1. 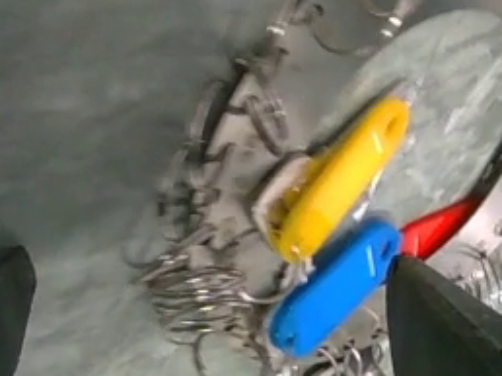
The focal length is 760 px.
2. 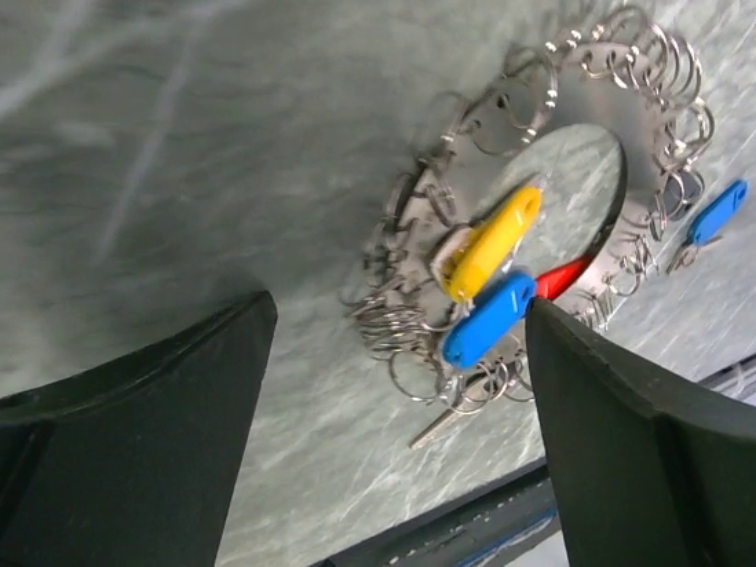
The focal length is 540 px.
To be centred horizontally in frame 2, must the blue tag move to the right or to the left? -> left
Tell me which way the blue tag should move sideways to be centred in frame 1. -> left
